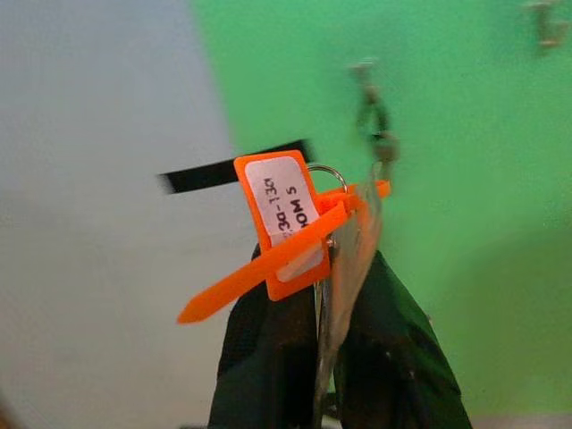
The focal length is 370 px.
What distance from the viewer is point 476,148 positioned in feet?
0.728

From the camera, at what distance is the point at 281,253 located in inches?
2.90

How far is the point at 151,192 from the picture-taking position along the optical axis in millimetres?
274

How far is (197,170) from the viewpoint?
0.855 ft

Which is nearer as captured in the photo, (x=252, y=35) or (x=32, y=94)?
(x=252, y=35)

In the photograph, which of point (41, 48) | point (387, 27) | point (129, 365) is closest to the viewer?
point (387, 27)

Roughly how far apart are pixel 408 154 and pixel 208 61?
0.139m

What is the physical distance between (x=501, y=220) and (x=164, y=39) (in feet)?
0.803

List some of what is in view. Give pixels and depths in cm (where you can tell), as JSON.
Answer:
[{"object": "keys", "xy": [344, 260]}, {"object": "hook", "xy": [365, 76], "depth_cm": 21.7}, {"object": "orange tag", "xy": [283, 223], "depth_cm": 8.0}]

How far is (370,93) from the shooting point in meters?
0.219

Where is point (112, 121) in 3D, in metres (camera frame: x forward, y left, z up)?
(0.257, 0.124, 0.066)

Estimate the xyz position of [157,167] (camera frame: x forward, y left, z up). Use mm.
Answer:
(265, 94, 34)

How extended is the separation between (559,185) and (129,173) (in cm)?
29.0

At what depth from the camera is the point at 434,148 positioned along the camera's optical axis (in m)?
0.225

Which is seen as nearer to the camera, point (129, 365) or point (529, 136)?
point (529, 136)

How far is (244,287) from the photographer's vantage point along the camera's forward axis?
0.071 meters

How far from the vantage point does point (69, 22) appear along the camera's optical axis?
0.772ft
